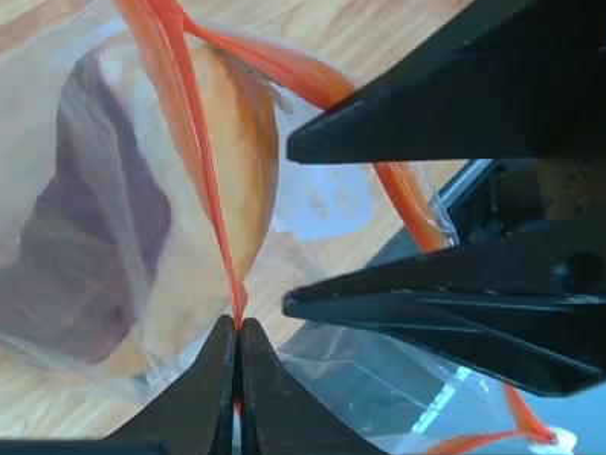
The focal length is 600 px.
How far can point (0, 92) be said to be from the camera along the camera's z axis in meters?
0.329

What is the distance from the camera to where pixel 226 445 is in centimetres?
7.2

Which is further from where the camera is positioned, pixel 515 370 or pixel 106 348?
pixel 106 348

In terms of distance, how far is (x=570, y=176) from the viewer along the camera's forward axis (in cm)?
17.4

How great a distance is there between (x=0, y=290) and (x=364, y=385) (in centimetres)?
26.9

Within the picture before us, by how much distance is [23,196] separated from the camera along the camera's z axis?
322 mm

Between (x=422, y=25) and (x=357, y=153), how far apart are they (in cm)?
36.6

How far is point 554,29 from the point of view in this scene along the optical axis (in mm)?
149

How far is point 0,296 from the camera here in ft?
1.026

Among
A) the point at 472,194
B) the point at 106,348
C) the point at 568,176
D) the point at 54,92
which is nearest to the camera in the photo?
the point at 568,176

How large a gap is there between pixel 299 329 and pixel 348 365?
5.2 centimetres

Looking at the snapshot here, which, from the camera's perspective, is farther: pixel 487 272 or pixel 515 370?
pixel 515 370

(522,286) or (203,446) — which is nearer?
(203,446)

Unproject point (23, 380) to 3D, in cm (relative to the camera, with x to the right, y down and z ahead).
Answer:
(-16.1, 8.9, 32.6)

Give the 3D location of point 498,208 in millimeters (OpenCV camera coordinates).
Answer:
(163, -16, 521)

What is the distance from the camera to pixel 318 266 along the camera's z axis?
0.441m

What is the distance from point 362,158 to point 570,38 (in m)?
0.066

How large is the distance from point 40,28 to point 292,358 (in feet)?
0.890

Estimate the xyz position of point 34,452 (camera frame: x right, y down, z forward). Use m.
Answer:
(-0.015, 0.012, 0.031)

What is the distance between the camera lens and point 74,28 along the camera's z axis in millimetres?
353

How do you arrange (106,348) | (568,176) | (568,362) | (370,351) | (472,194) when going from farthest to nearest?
(472,194)
(370,351)
(106,348)
(568,176)
(568,362)

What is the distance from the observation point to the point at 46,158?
0.332 meters

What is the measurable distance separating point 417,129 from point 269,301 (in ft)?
0.838
